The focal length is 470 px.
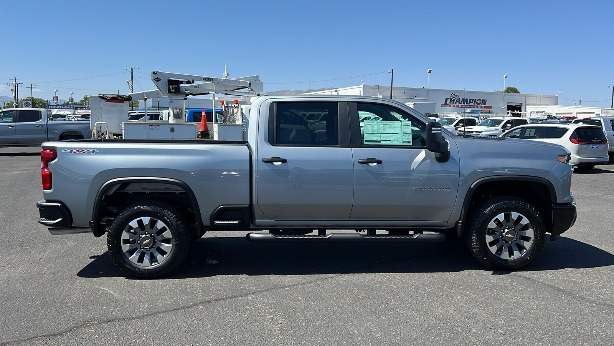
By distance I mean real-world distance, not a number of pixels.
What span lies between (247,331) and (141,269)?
171 centimetres

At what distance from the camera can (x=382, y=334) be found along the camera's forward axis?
3631 mm

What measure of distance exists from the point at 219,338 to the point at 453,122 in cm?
2950

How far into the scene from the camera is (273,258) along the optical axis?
223 inches

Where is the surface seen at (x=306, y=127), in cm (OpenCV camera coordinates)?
(-1, -49, 501)

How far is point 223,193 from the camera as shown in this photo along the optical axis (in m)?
4.84

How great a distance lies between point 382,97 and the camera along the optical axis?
5.31 metres

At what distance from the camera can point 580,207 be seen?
29.8ft

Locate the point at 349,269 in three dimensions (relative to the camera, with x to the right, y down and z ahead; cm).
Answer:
(48, 108, 522)

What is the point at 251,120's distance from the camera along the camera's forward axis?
16.6 feet

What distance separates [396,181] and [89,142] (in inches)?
130

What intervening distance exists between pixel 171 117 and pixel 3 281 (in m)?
14.3

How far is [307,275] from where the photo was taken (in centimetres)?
501

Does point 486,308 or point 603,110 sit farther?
point 603,110

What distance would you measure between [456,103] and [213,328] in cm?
6031

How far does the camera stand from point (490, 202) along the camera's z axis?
509 cm

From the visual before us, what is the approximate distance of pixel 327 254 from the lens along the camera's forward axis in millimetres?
5836

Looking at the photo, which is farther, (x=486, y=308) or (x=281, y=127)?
(x=281, y=127)

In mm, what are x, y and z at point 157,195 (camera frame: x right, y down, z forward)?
(-1639, 251, 5113)

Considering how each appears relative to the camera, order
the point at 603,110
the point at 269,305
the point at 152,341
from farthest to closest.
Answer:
the point at 603,110 → the point at 269,305 → the point at 152,341

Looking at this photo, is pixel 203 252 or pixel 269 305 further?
pixel 203 252

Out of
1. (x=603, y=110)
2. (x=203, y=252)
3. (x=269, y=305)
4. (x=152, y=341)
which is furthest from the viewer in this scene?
(x=603, y=110)

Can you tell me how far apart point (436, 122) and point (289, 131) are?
5.32 feet
